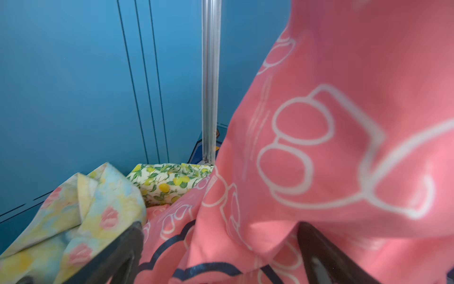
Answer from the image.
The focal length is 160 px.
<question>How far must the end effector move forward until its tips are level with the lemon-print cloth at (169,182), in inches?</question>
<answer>Approx. 8.8 in</answer>
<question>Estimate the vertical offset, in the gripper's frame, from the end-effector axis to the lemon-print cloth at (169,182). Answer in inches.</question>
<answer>6.1 in down</answer>
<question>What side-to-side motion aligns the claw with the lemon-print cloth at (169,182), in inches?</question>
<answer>4.6 in left</answer>
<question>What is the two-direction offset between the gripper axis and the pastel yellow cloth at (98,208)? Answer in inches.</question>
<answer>9.0 in left / 5.9 in down</answer>
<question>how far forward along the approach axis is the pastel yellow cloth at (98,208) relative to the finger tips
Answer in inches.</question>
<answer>Approx. 5.9 in</answer>
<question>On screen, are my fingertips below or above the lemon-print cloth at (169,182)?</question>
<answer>Below</answer>
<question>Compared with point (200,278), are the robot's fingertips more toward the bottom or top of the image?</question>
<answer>Top</answer>
